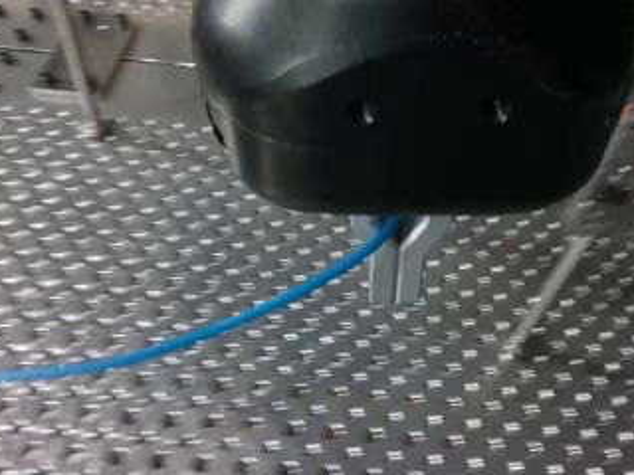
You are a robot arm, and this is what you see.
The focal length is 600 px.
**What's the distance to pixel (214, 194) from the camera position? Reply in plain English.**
The estimated depth of pixel (214, 194) from the camera is 396 millimeters.

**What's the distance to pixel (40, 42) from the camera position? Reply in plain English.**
The estimated depth of pixel (40, 42) from the camera is 485 millimeters.

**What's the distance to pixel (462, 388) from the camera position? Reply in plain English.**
The estimated depth of pixel (462, 388) from the camera is 316 millimeters.

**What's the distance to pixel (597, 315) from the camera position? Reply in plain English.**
The estimated depth of pixel (597, 315) from the camera is 347 millimeters.

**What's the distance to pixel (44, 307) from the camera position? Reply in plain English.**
The estimated depth of pixel (44, 307) from the camera is 338 millimeters.

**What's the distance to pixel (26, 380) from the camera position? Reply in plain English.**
The estimated depth of pixel (26, 380) from the camera is 311 millimeters.

